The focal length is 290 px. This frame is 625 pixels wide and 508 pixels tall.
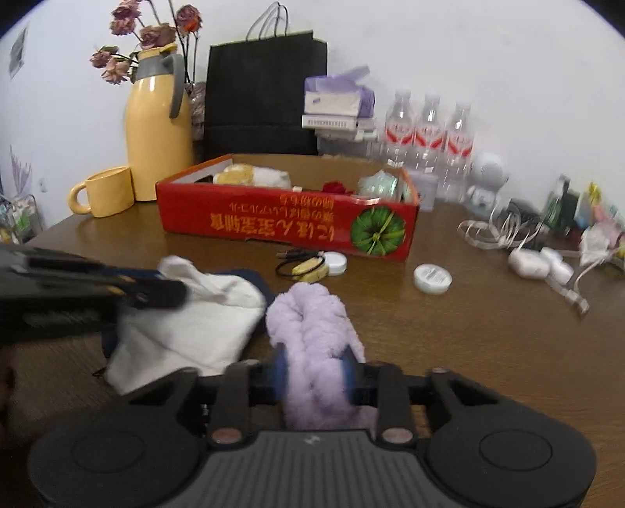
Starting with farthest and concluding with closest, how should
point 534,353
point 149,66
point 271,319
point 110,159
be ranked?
point 110,159, point 149,66, point 534,353, point 271,319

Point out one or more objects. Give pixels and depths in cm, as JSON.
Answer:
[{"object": "white cloth", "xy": [195, 320], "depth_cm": 17.0}, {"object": "fluffy lilac headband", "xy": [312, 324], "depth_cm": 13.2}, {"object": "black paper bag", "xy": [266, 97], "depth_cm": 47.8}, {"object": "red cardboard box", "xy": [285, 226], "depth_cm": 31.6}, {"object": "yellow jug", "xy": [158, 128], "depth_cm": 41.1}, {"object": "yellow mug", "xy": [105, 191], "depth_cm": 40.0}]

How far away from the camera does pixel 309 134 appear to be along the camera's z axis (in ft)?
1.621

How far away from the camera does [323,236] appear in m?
0.314

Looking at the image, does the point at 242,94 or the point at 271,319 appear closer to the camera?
the point at 271,319

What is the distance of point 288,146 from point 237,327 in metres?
0.440

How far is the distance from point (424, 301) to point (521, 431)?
0.217 m

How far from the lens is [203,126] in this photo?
54.0 centimetres

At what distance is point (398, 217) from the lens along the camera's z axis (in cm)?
28.3

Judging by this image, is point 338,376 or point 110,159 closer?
point 338,376

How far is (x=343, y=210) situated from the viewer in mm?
290

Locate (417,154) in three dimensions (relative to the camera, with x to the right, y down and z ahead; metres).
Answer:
(0.203, -0.246, 0.514)

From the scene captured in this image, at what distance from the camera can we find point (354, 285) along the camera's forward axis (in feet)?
0.896

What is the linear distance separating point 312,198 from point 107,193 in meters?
0.388

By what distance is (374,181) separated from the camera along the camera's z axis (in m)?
0.436

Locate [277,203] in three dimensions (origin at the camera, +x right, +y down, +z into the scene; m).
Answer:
(-0.040, -0.081, 0.301)

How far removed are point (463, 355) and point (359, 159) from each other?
39.1 cm

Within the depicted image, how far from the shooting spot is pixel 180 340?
0.526 ft
